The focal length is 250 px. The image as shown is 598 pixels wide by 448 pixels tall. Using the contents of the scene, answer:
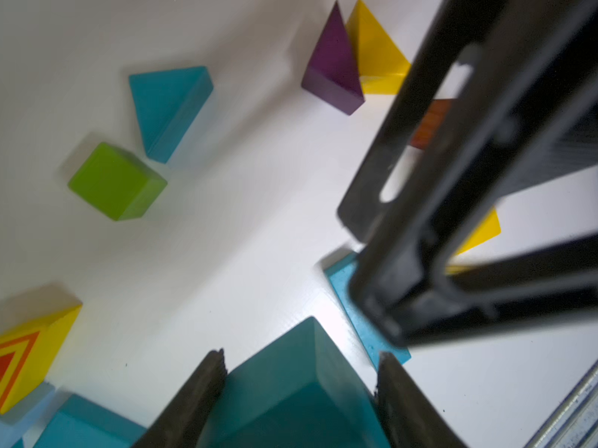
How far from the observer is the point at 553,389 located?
239mm

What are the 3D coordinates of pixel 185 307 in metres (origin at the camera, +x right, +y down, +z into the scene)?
(-0.080, 0.055, 0.178)

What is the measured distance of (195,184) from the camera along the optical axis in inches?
6.76

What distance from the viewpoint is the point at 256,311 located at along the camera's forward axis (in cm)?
18.5

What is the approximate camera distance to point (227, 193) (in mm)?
175

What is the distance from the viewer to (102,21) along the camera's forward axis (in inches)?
6.12

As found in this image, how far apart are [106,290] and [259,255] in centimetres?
10.2

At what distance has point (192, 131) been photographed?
169 mm

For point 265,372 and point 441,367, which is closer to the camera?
point 265,372

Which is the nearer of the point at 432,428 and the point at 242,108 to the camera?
the point at 432,428

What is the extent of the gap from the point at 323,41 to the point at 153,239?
0.530ft

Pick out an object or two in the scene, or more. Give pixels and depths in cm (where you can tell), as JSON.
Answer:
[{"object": "green cube", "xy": [116, 182], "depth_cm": 13.7}, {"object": "teal wedge block", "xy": [293, 387]}]

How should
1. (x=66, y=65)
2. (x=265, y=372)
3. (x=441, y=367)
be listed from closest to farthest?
(x=265, y=372), (x=66, y=65), (x=441, y=367)

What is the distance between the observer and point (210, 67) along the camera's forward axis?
16.7cm

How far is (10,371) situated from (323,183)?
209 mm

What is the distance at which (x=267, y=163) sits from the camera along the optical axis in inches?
7.01

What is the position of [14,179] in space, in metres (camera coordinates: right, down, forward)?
(-0.174, -0.026, 0.155)

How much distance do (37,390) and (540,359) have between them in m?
0.400
